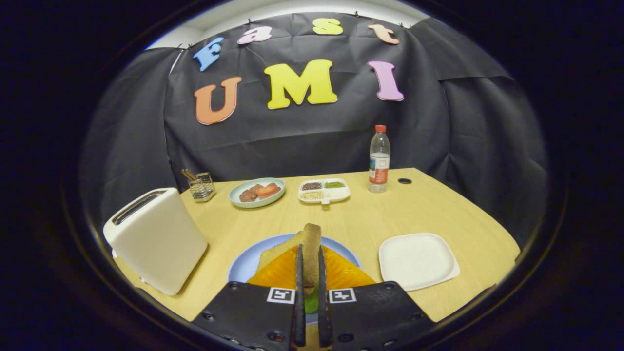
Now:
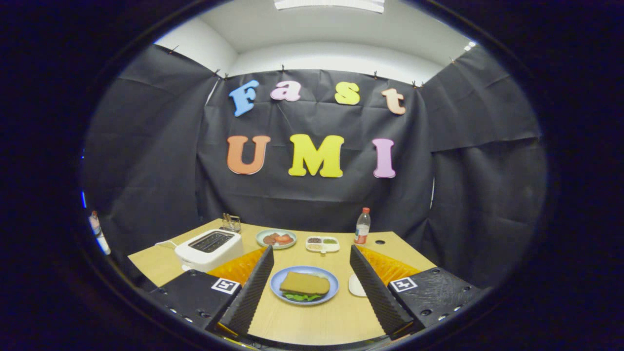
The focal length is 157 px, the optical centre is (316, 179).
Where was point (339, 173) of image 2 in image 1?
[333, 98]
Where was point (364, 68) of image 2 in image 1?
[343, 10]
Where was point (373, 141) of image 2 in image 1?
[369, 63]
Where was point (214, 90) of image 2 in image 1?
[177, 60]
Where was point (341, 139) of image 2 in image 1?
[328, 62]
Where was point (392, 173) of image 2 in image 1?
[399, 96]
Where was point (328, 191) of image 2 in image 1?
[322, 120]
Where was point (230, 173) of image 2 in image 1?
[201, 127]
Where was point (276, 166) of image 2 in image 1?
[252, 103]
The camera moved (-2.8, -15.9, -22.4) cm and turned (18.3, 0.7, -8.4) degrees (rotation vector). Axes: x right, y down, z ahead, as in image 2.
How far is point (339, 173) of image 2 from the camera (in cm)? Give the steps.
In image 1: (333, 98)
Lens distortion: too large to triangulate
Depth ≈ 102.3 cm
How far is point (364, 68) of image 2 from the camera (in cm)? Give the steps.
In image 1: (343, 10)
Lens distortion: too large to triangulate
Depth ≈ 101.2 cm
